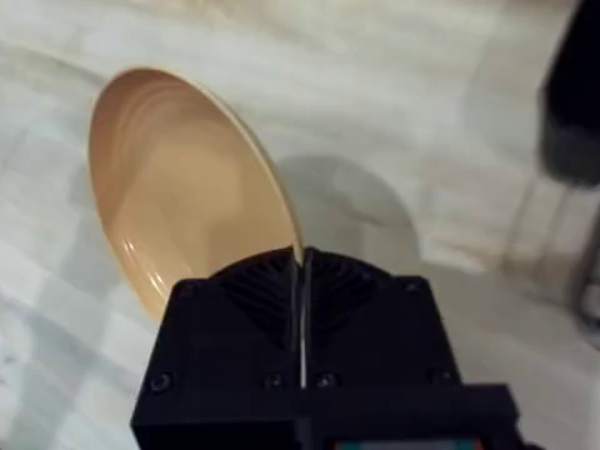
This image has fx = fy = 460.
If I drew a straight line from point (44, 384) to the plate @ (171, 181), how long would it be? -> 39.4 cm
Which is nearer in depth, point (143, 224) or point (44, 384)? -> point (143, 224)
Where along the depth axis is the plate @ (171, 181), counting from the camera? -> 23.5 cm
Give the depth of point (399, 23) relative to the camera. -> 41.2 cm
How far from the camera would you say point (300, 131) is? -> 43.4 cm
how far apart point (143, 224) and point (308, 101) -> 23.8 cm
